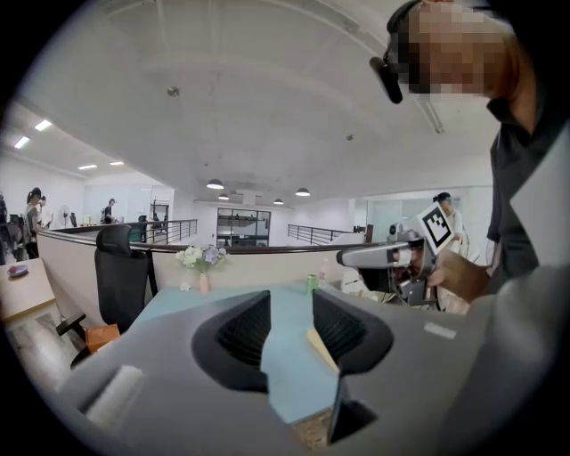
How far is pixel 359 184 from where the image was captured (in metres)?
3.782

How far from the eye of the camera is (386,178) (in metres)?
3.000

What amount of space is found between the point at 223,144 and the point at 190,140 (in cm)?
94.2

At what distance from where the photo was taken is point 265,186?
641.9cm

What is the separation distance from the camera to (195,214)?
640.7 centimetres

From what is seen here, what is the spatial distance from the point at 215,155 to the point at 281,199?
13.454 feet

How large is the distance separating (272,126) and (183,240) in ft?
17.992

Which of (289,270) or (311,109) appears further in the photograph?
(311,109)

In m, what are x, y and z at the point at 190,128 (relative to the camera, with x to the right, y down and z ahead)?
(-2.382, -2.371, 2.416)

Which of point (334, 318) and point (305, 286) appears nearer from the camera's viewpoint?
point (334, 318)

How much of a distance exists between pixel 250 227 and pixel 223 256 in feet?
21.524

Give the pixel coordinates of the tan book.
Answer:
(321,350)

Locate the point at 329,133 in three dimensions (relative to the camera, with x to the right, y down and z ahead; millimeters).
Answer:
(1085, -2399, 2993)

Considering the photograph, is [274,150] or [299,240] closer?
[274,150]

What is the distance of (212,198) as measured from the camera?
22.301 ft

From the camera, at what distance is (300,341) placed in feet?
1.450

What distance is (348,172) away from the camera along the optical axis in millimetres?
4065

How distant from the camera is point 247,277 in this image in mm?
884

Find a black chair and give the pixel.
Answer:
[120, 277]
